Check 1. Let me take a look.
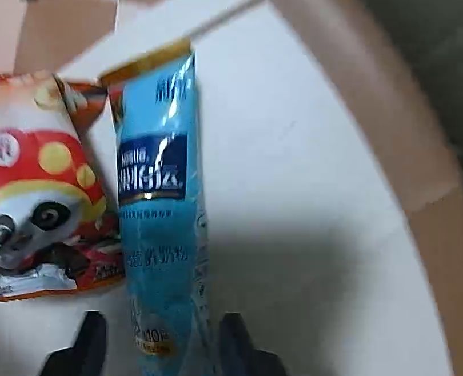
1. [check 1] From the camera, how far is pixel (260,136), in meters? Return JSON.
{"estimate_m": 0.133}
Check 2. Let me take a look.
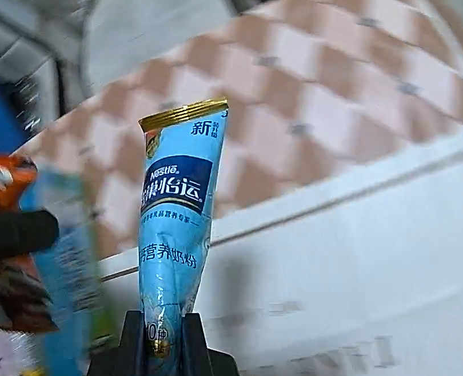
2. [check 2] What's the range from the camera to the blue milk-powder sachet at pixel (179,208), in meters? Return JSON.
{"estimate_m": 0.133}
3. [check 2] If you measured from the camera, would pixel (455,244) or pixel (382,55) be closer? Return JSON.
{"estimate": "pixel (455,244)"}
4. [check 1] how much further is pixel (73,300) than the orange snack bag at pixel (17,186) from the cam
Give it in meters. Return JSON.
{"estimate_m": 0.043}
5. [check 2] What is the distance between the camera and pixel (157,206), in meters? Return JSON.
{"estimate_m": 0.133}
